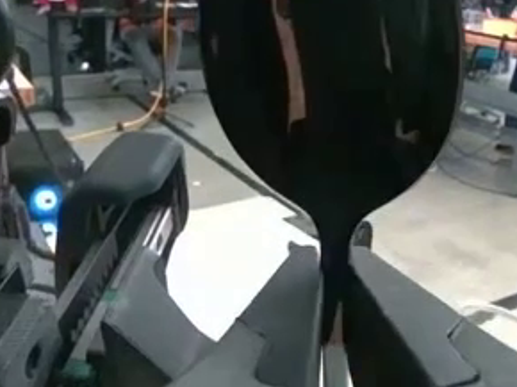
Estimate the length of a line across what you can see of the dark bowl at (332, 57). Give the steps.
Actual span ~ 4.2 cm
Edge pixels: (205, 77), (460, 77)
Span in the image = 460 - 205 = 255 px
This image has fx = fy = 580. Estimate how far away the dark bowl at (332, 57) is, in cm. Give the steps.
Distance = focal length * actual span / span in the image = 580 * 4.2 / 255 = 9.6 cm
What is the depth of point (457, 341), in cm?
7.0
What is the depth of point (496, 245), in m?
2.67
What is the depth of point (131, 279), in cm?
16.1
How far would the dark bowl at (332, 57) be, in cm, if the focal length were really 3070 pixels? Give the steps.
Distance = focal length * actual span / span in the image = 3070 * 4.2 / 255 = 50.6 cm
